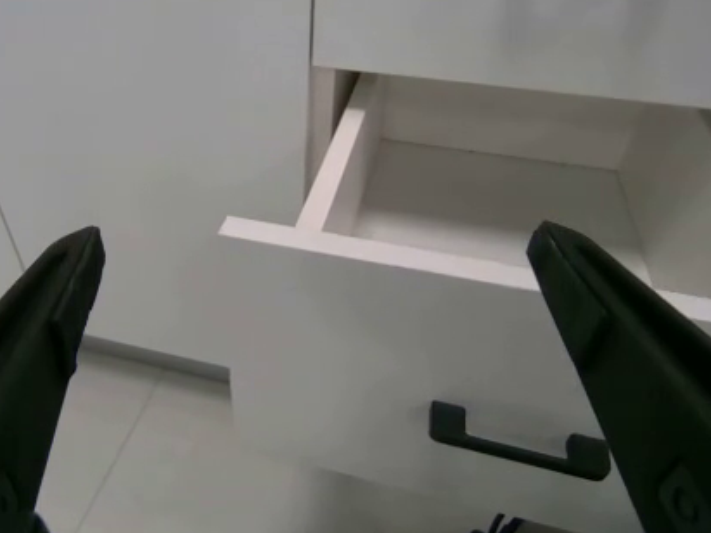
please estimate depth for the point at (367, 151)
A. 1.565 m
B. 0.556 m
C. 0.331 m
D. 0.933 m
B
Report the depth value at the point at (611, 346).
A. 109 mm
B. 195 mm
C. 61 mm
A
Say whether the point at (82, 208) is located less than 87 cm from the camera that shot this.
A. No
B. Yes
B
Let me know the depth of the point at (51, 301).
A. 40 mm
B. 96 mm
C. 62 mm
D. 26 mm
B
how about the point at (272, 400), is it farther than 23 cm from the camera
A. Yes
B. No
A
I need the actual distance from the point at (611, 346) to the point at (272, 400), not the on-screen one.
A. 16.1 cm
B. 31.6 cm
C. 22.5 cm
B
